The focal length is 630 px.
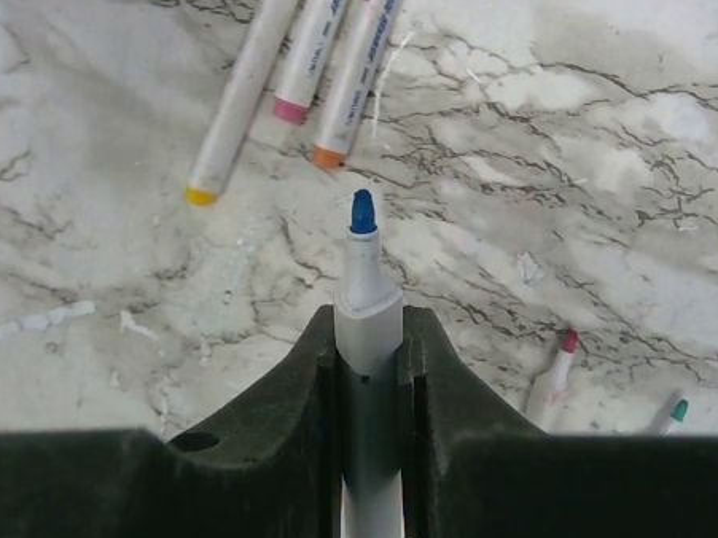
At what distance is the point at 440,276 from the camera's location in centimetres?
22.9

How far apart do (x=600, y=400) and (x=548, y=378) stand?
0.02 meters

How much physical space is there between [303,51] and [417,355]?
14.1 centimetres

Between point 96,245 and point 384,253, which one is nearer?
point 384,253

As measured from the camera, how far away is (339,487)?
11.3 centimetres

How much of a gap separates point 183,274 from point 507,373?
130mm

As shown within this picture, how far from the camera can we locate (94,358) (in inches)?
10.55

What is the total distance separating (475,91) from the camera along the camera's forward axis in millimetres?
213

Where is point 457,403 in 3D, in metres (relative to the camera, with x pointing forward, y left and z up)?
(0.087, -0.014, -0.019)

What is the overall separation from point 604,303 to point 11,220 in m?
0.23

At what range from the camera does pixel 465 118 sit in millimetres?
215

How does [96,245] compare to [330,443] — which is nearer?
[330,443]

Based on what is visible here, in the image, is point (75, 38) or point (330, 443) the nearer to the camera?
point (330, 443)

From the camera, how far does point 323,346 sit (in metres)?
0.12

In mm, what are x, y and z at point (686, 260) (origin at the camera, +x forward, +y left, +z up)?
(208, -113, 3)

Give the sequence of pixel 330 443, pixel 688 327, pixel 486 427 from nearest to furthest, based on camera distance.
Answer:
pixel 486 427
pixel 330 443
pixel 688 327

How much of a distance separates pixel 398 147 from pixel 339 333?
12.1cm

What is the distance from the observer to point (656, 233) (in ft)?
0.68

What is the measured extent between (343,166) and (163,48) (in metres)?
0.08

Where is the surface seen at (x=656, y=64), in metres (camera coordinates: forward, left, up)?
(0.198, -0.099, 0.068)

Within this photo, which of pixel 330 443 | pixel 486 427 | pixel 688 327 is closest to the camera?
pixel 486 427

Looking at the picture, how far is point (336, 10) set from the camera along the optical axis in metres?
0.21

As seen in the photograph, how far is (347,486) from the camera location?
129mm
